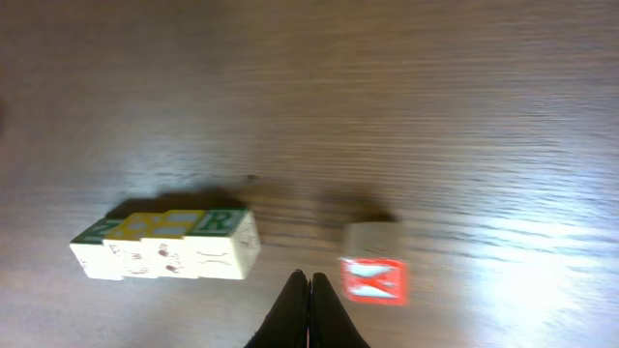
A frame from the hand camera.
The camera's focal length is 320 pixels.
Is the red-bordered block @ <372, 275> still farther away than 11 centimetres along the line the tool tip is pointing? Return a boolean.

False

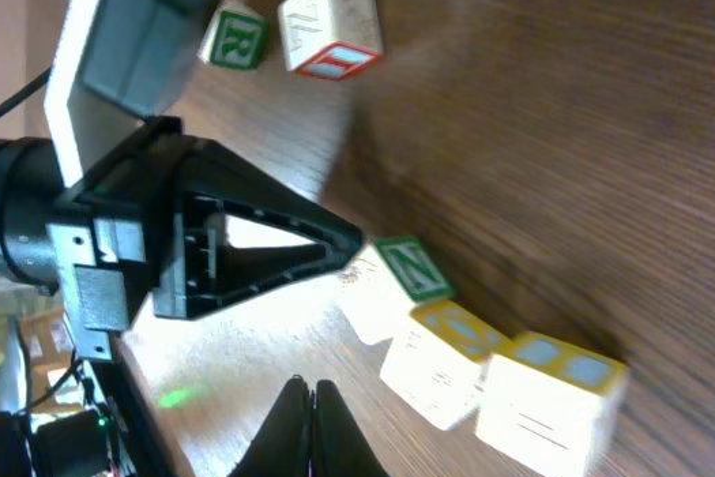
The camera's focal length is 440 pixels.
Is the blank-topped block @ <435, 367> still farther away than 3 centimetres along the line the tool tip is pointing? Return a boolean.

True

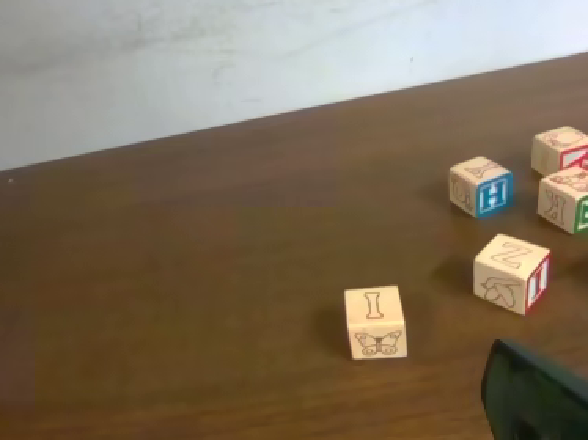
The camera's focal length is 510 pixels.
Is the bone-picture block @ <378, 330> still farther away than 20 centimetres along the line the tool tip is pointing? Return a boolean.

False

